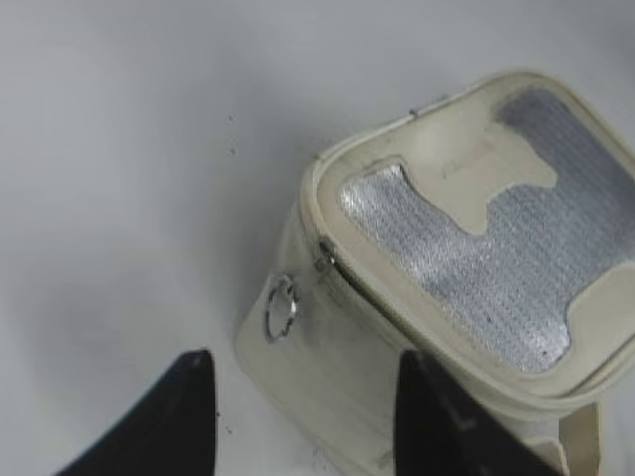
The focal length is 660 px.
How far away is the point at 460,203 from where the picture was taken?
295 mm

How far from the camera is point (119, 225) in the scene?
1.284 feet

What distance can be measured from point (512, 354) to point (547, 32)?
47.1 centimetres

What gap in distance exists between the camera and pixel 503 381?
0.830 ft

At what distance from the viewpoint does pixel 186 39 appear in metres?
0.494

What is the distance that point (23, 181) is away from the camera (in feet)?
1.274

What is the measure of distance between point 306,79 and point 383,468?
300 mm

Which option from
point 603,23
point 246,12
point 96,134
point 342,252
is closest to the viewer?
point 342,252

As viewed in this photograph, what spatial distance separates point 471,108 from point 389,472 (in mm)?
181

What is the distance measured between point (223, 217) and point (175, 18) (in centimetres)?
18.6

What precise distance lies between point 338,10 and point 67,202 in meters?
0.301

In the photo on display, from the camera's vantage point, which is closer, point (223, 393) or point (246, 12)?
point (223, 393)

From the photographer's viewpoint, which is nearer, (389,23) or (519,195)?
(519,195)

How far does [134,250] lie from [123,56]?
16.3 cm

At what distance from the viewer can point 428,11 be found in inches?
23.76

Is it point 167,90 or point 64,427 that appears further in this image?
point 167,90

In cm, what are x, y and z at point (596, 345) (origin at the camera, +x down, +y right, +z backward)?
(4.4, 11.5, -27.8)

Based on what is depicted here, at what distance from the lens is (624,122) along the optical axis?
1.948ft

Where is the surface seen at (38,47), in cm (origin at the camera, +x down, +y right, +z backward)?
(-13.2, -19.3, -44.8)

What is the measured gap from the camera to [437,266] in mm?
273

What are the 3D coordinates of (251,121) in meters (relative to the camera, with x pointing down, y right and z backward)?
(-0.084, -0.047, -0.467)

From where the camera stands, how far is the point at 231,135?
17.90 inches

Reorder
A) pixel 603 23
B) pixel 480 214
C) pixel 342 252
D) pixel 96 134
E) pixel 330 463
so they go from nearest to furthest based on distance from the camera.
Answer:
pixel 342 252 → pixel 480 214 → pixel 330 463 → pixel 96 134 → pixel 603 23
